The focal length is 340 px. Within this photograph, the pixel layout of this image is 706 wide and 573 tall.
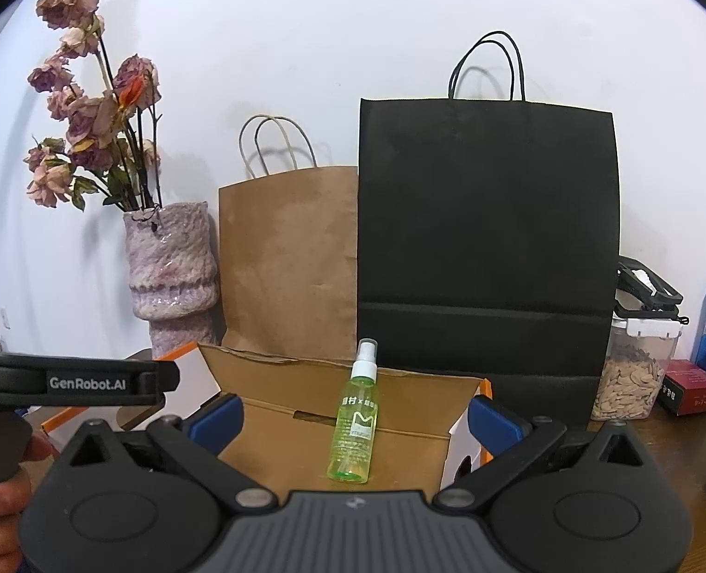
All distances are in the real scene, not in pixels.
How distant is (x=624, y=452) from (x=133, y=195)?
0.528 meters

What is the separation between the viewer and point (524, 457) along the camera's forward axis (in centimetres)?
6.5

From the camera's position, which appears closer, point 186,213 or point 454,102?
point 454,102

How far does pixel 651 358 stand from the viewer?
0.862ft

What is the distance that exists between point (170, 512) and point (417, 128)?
0.325 m

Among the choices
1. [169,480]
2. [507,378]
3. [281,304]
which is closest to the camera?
[169,480]

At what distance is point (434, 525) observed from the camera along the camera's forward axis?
0.150 feet

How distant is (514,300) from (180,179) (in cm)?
50.8

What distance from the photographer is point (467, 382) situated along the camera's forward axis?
11.23 inches

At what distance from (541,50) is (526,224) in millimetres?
273

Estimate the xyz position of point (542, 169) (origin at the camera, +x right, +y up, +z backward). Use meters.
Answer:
(0.168, 0.109, -0.263)

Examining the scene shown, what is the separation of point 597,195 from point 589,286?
85mm

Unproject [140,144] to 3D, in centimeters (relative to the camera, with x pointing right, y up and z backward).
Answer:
(-25.3, 17.7, -33.1)

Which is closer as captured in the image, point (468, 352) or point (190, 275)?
point (468, 352)

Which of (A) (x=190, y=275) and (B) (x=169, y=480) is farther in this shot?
(A) (x=190, y=275)

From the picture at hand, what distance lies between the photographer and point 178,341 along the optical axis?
0.424 metres

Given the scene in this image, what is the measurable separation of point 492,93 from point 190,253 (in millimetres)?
432

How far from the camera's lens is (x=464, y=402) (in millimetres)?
290

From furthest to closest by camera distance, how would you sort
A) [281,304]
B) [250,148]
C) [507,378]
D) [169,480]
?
[250,148] → [281,304] → [507,378] → [169,480]

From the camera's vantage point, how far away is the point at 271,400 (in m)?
0.366

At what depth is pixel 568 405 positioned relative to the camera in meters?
0.285

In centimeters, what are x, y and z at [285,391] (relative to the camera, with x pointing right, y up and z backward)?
(-7.3, -11.3, -35.6)

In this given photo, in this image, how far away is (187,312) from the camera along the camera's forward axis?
410mm
